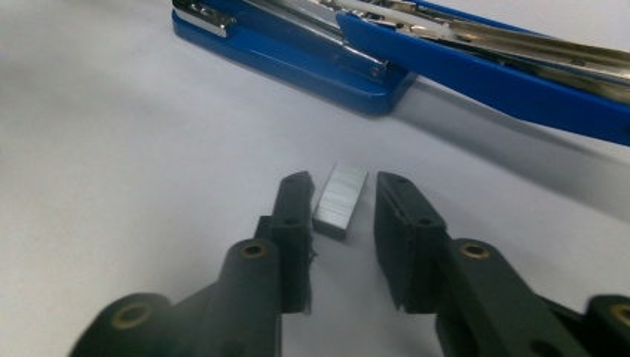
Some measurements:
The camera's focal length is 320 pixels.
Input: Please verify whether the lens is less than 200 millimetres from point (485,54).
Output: Yes
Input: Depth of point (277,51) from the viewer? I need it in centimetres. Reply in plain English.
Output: The range from the camera to point (277,51) is 14.9 centimetres.
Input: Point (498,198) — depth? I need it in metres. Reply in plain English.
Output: From the viewpoint of this photo, point (498,198) is 0.116 metres away.
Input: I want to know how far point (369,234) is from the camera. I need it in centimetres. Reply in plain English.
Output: From the viewpoint of this photo, point (369,234) is 11.2 centimetres away.
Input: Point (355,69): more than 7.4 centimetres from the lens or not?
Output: Yes
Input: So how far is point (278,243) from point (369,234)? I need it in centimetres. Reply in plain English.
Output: The distance from point (278,243) to point (369,234) is 5.1 centimetres.
